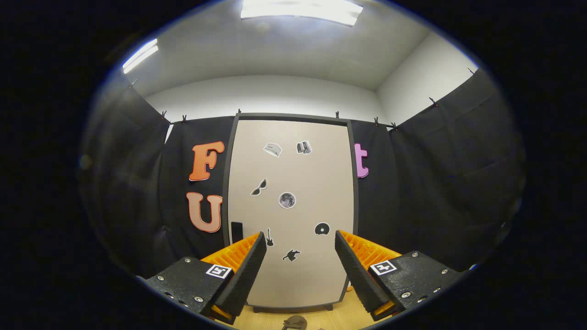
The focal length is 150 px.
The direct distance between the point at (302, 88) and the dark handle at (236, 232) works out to 63.1 in.
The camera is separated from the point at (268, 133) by 16.7 in.
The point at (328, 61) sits 49.0 in from the camera.
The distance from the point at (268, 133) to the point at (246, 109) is 39.7 in.
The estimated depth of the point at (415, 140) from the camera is 31.7 in.
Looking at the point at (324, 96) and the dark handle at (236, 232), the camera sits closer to the dark handle at (236, 232).
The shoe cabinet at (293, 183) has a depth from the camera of 15.6 in.
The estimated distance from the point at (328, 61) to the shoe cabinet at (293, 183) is 68.9 in.
